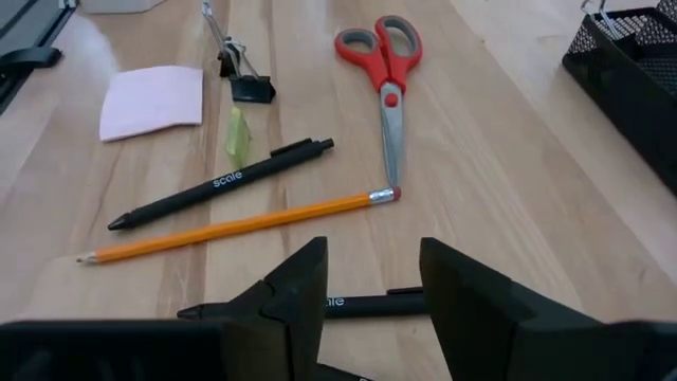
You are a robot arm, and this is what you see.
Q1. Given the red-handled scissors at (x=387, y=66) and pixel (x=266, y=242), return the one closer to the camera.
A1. That's pixel (x=266, y=242).

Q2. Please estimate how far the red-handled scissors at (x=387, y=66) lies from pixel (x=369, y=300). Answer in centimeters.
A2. ~19.9 cm

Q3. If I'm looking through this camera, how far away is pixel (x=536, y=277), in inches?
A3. Close to 6.8 in.

